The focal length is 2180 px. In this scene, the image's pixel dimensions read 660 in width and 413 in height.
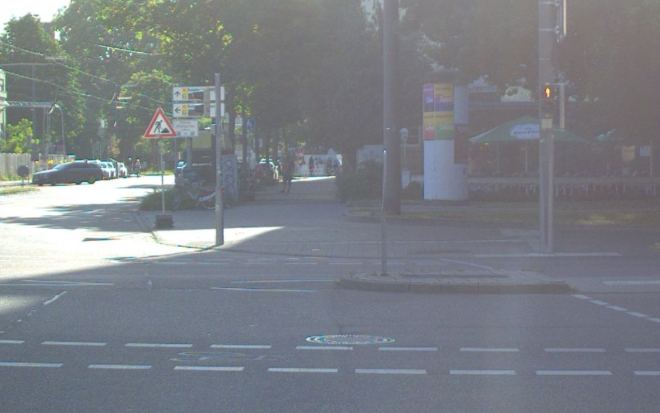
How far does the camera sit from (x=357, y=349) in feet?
60.0

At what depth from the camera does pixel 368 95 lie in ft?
238

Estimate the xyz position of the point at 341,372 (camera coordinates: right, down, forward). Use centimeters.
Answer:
(9, 125, 1646)

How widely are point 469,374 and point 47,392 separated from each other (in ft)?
11.1

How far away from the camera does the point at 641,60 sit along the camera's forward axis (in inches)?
1859

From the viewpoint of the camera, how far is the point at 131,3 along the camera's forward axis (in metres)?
78.7

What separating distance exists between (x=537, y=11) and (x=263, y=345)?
1127 inches

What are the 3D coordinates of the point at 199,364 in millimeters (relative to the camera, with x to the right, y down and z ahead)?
(-1005, 1212, 16831)

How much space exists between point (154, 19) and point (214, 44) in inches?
107

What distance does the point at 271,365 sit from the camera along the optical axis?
16.9 meters

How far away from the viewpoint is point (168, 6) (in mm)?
75723

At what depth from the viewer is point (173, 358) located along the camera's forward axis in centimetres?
1741

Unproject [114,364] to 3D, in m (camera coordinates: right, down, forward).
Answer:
(-1.66, 1.21, 16.80)

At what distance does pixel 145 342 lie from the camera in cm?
1849

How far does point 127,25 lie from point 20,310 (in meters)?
58.1

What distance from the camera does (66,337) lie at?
62.4 feet
